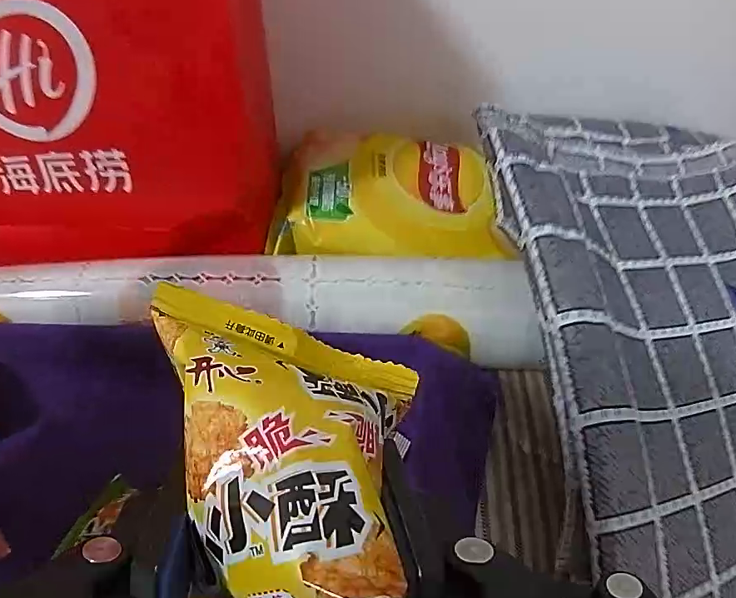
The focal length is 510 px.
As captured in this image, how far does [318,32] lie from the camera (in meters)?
0.30

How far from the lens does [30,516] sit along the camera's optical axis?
0.19 meters

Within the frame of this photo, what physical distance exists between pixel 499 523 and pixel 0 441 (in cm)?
26.2

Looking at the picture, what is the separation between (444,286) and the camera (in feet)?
0.84

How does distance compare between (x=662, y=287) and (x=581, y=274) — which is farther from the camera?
(x=662, y=287)

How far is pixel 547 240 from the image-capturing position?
0.728 ft

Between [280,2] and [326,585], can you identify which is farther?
[280,2]

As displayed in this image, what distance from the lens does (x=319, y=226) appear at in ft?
0.95

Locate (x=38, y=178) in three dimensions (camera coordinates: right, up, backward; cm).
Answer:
(-18.5, 7.2, -24.3)

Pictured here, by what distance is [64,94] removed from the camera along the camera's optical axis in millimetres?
205

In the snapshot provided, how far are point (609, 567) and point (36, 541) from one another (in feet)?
0.82

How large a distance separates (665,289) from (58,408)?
0.34 metres

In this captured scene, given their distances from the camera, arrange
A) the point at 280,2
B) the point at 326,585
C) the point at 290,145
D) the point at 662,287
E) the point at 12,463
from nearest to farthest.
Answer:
the point at 326,585 < the point at 12,463 < the point at 662,287 < the point at 280,2 < the point at 290,145

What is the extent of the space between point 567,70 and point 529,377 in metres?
0.22

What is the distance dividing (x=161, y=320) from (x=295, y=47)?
263 mm

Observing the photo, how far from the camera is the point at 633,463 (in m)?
0.18

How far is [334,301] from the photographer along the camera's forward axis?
0.25 meters

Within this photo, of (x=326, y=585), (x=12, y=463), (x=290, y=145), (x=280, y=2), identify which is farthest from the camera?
(x=290, y=145)

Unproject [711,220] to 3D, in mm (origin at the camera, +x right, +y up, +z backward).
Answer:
(230, 53, -280)

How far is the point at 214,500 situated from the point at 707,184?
1.160 feet

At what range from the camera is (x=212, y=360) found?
0.10 metres

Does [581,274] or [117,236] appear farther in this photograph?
[117,236]

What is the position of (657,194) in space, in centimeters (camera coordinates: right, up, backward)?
(19.0, 6.8, -29.0)
